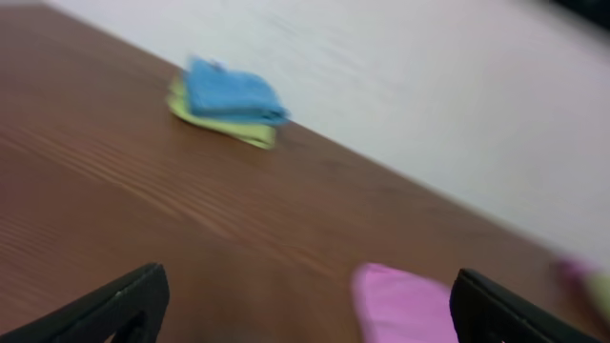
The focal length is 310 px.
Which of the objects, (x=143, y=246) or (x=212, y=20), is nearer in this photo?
(x=143, y=246)

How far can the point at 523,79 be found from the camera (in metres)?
0.57

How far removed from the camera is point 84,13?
1.991 feet

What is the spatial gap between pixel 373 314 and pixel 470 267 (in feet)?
0.81

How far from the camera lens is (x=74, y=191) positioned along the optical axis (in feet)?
0.93

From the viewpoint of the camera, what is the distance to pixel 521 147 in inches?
24.94

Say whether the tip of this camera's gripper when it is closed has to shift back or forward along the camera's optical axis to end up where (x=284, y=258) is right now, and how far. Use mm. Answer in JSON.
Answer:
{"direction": "forward", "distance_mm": 235}

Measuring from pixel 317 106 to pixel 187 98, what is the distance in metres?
0.28

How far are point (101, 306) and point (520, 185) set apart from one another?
79.1cm

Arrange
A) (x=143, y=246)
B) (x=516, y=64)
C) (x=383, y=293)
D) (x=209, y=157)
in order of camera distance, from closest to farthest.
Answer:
(x=143, y=246) → (x=383, y=293) → (x=209, y=157) → (x=516, y=64)

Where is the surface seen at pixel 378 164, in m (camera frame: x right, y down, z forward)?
(0.146, -0.016, 0.642)

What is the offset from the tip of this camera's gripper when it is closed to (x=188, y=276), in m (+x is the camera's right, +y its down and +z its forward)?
(-0.103, 0.057, 0.171)

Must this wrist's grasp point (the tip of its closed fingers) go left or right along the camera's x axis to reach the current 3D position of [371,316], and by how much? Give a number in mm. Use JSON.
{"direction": "right", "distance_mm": 65}

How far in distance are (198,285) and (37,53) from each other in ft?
1.39

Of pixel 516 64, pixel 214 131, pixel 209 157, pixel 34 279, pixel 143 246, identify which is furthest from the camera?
pixel 516 64

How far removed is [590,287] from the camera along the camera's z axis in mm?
552

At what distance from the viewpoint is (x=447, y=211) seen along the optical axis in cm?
60.9

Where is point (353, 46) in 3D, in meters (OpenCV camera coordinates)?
(0.084, -0.237, 0.582)

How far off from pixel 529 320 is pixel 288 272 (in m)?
0.27

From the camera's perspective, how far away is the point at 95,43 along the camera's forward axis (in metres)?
0.53

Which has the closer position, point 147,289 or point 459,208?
point 147,289

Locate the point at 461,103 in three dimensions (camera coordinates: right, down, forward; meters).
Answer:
(0.302, -0.135, 0.607)

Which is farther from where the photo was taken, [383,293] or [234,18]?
[234,18]

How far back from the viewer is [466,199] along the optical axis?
2.302ft

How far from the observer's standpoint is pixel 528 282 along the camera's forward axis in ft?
1.73

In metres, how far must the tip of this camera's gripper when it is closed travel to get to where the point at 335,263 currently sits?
0.28

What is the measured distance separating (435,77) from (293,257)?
45.5 cm
